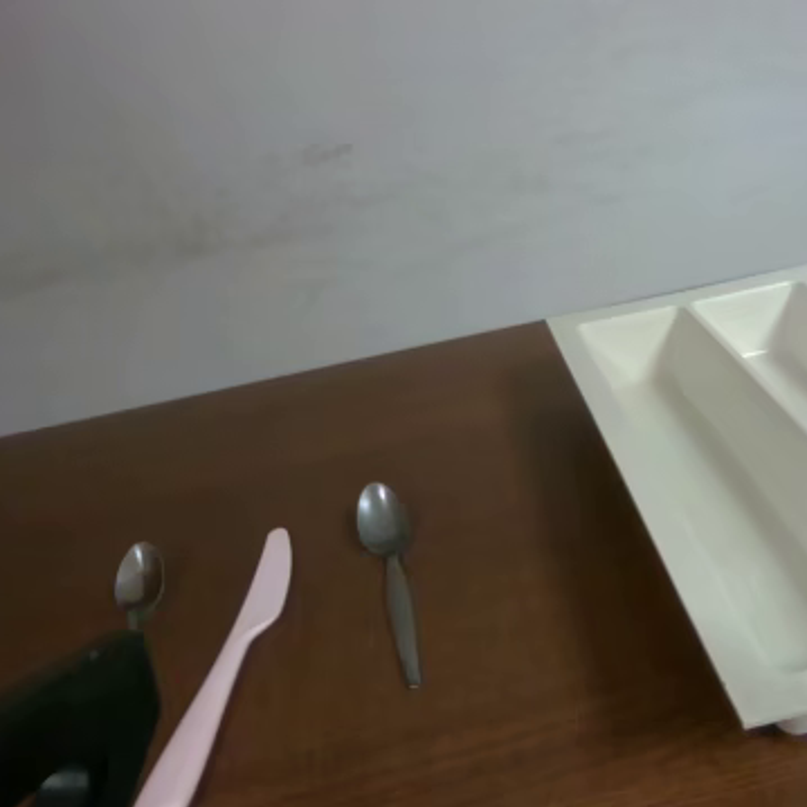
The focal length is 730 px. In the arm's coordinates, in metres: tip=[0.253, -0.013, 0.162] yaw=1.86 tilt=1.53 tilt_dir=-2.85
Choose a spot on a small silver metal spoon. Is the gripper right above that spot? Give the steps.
Small silver metal spoon: pixel (140, 569)
Going straight down, the gripper lands: below the image
Offset right in the image: about -0.229 m
Offset up in the image: about 0.240 m
Image right, in the arm's axes = (cos(yaw), sin(yaw)) = (cos(1.86), sin(1.86)) = (-0.285, 0.958)
Image up, in the arm's axes = (-sin(yaw), cos(yaw)) = (-0.958, -0.285)
Move = offset right * image right + offset up * image up = -0.229 * (-0.285, 0.958) + 0.240 * (-0.958, -0.285) = (-0.165, -0.288) m
Target = tip + move = (0.253, -0.013) + (-0.165, -0.288) = (0.088, -0.301) m
Length of the move = sqrt((-0.165)^2 + (-0.288)^2) = 0.332 m
Lined up (within 0.02 m)? 0.332 >= 0.02, so no
